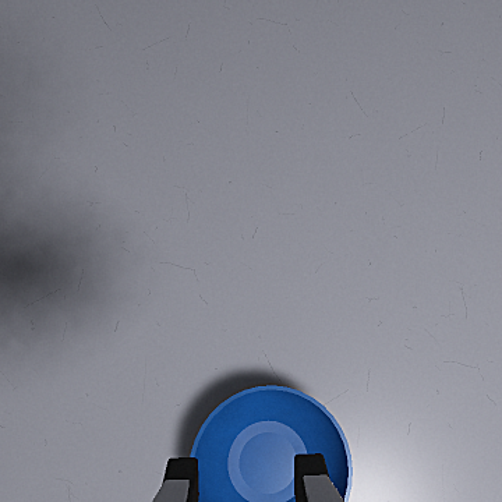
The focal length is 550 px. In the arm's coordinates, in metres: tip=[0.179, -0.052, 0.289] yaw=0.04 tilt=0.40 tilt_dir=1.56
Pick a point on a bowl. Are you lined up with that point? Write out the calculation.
Bowl: pixel (267, 446)
Spot straight below the gripper: (237, 413)
Error right in the image ≈ 0.023 m
Error up in the image ≈ -0.026 m
Image right, in the arm's axes = (cos(yaw), sin(yaw)) = (cos(0.04), sin(0.04)) = (0.999, 0.040)
Image up, in the arm's axes = (-sin(yaw), cos(yaw)) = (-0.040, 0.999)
Move = error right · image right + error up · image up = 0.023 · (0.999, 0.040) + (-0.026) · (-0.040, 0.999) = (0.024, -0.025) m
New position = tip + move = (0.179, -0.052) + (0.024, -0.025) = (0.203, -0.077) m
Distance to move = √(0.024² + (-0.025)²) = 0.035 m
Lined up (within 0.02 m)? 0.035 ≥ 0.02, so no
